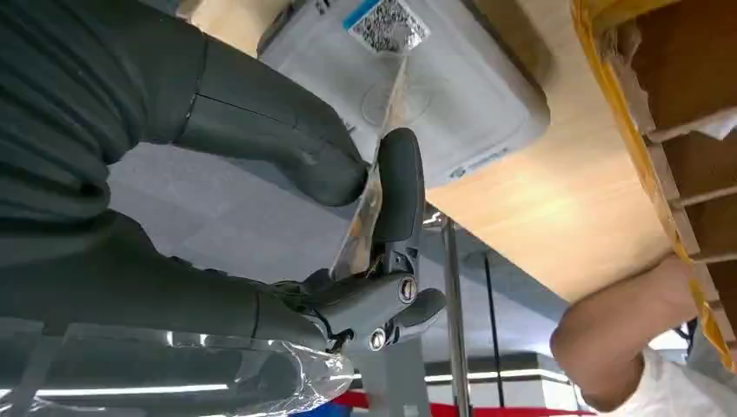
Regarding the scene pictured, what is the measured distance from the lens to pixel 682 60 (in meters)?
0.120

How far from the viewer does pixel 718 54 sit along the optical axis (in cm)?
11.6

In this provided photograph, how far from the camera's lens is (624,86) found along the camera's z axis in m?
0.103

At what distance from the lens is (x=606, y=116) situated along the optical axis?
228mm

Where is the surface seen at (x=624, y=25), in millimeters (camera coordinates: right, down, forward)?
(72, -53, 105)

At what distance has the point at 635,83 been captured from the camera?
0.103 metres

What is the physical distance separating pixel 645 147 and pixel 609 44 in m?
0.034

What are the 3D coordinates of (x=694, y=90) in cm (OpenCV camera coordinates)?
(9.9, -3.7, 11.3)

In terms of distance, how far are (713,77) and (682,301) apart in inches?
14.04

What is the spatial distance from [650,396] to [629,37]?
59.2cm

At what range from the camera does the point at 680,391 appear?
52.0cm

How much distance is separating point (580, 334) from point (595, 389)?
10.0 centimetres

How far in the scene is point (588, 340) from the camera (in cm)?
47.4

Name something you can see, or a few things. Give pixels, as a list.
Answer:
- grey-white sensor (452,95)
- thin card (375,165)

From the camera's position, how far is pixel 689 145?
12.8 centimetres
